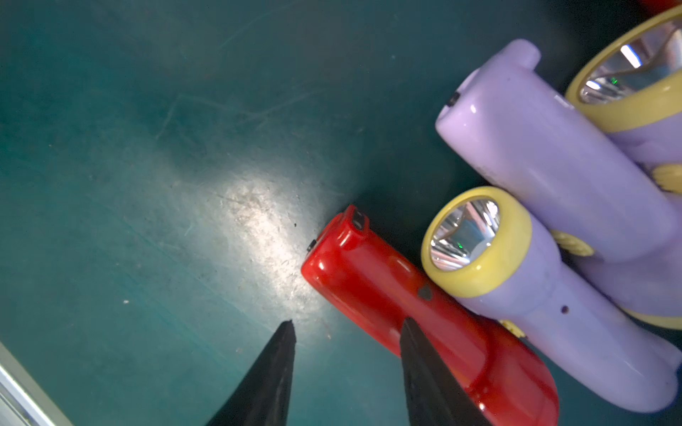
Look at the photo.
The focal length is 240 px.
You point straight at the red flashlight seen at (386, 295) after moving 1.9 cm right and 1.4 cm up.
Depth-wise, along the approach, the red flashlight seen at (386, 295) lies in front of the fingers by 0.9 cm.
